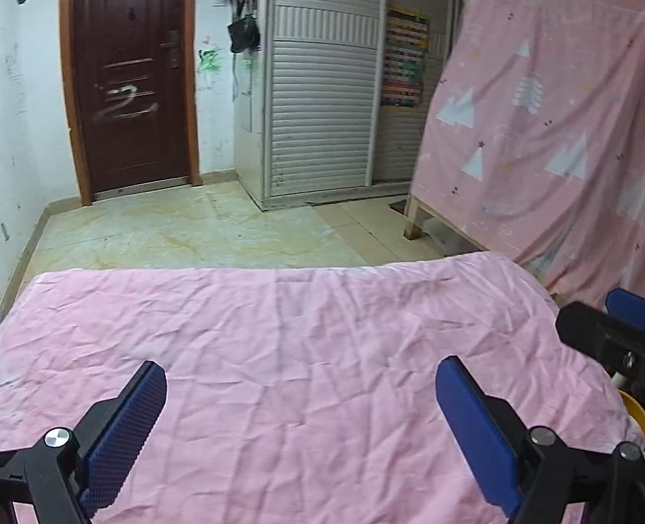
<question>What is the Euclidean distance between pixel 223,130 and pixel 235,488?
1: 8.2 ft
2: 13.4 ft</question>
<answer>1</answer>
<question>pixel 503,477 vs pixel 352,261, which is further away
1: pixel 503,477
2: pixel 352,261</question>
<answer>2</answer>
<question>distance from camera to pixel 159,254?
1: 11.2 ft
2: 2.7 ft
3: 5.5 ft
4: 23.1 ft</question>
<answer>3</answer>
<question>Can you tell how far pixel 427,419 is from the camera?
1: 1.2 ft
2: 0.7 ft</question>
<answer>2</answer>
